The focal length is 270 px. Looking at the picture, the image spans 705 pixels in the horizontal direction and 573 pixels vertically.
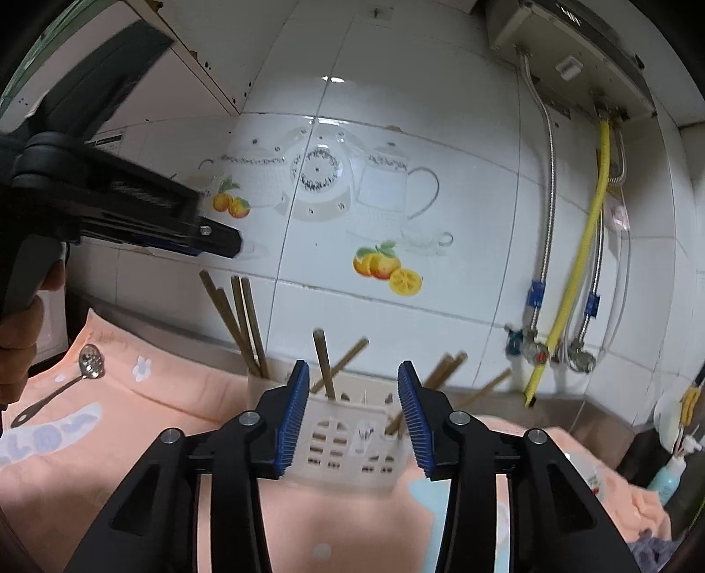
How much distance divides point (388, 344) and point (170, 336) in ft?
1.112

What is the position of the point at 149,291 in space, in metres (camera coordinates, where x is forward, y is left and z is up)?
(0.371, 0.346, 0.015)

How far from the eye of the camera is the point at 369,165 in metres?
0.346

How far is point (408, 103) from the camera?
12.98 inches

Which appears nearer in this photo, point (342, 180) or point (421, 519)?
point (421, 519)

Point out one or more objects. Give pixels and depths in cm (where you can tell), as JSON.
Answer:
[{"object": "white utensil holder", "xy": [348, 441], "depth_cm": 25.5}, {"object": "peach towel", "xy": [176, 397], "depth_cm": 33.3}, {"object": "slotted spoon", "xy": [90, 362]}]

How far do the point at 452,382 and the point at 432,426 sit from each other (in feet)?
1.183

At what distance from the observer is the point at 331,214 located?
1.172ft

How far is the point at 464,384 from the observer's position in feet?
1.305

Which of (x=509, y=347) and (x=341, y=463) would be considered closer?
(x=341, y=463)

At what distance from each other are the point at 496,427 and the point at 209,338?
0.483 m

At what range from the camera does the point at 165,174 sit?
340 millimetres

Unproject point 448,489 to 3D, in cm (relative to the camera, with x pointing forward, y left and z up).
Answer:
(29.8, -13.7, -26.7)

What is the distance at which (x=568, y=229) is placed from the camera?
14.05 inches

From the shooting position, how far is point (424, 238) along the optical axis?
14.29 inches

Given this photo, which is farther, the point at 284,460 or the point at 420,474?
the point at 420,474

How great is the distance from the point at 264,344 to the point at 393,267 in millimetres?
218

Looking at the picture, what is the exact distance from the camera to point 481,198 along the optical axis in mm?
353
